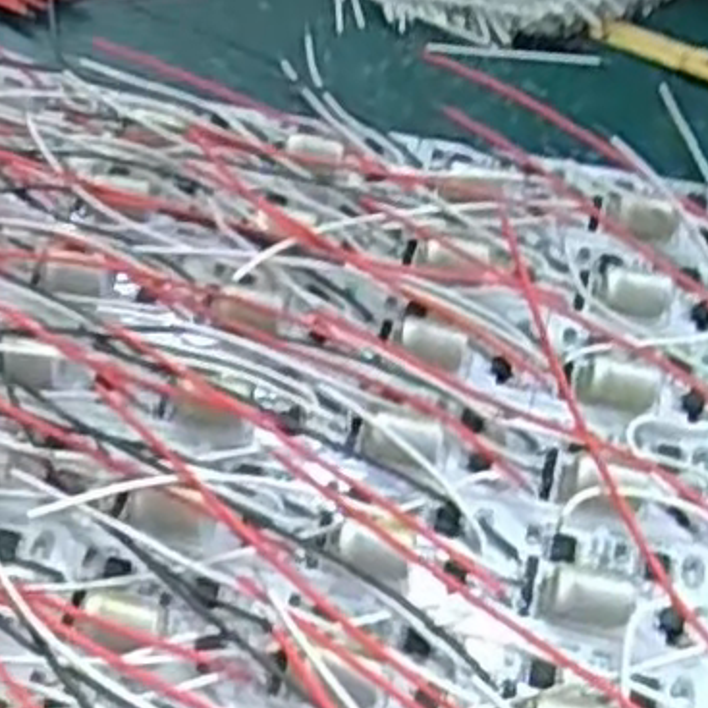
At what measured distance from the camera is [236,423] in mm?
216

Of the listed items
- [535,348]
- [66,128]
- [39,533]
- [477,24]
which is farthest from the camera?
[477,24]

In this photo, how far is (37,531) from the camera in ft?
0.678

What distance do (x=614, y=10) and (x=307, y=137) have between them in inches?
3.46

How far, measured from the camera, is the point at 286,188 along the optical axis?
0.822ft

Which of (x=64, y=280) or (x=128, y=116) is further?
(x=128, y=116)

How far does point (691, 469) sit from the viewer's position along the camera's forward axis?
0.706ft

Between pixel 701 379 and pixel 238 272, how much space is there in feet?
0.291

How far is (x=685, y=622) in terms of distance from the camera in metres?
0.197

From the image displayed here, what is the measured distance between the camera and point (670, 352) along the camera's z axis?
0.749 ft

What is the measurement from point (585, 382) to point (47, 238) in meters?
0.108

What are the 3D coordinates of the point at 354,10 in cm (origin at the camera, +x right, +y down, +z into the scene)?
(0.0, -8.4, 29.9)

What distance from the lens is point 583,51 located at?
0.963ft

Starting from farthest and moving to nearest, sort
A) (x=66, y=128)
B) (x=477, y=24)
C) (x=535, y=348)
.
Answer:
(x=477, y=24), (x=66, y=128), (x=535, y=348)

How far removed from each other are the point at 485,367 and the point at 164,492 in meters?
0.064

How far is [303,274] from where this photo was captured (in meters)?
0.233

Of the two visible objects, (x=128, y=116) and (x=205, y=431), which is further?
(x=128, y=116)

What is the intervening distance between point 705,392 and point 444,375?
48 millimetres

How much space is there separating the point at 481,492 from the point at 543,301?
0.149 feet

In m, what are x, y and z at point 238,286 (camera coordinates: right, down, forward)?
(-0.022, -0.013, 0.232)

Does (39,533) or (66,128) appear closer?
(39,533)

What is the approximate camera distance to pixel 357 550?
0.196 m

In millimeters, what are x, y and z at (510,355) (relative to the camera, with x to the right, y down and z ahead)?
(29, 0, 228)
